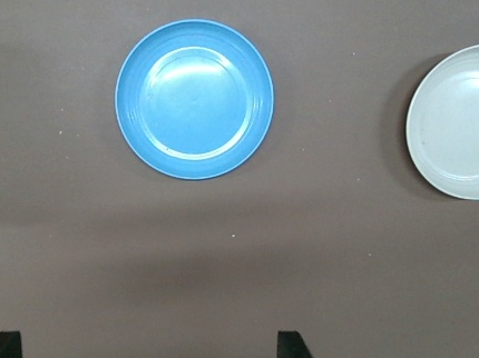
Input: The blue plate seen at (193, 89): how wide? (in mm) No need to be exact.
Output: about 200 mm
